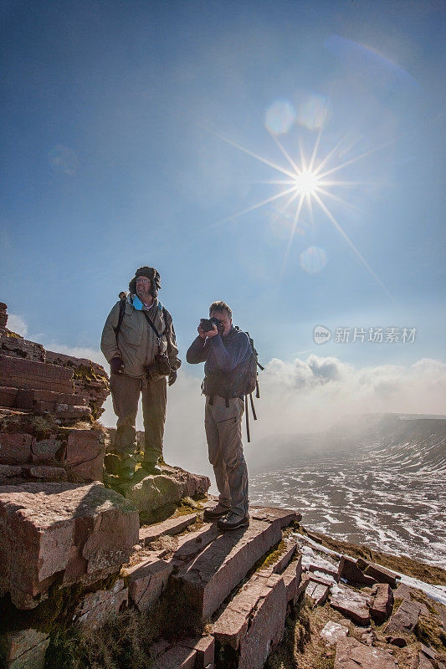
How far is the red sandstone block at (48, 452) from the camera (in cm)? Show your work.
Endpoints: (31, 443), (63, 443)
Actual span ≈ 29.4 cm
Span in the image = 63 − 31 = 32 px
Focal length ≈ 310 px
Distance = focal length × actual span / span in the image = 310 × 29.4 / 32 = 284.8 cm
